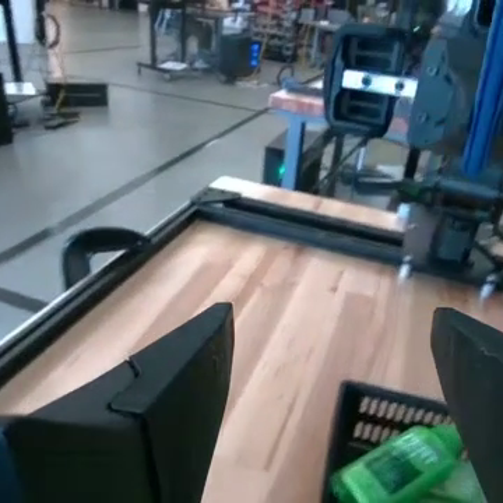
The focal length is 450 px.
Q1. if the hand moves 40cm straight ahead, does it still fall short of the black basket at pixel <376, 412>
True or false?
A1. False.

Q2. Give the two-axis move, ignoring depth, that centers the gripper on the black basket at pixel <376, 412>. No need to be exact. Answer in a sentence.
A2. To face the black basket at pixel <376, 412> head-on, the hand should translate 5cm right and 18cm down.

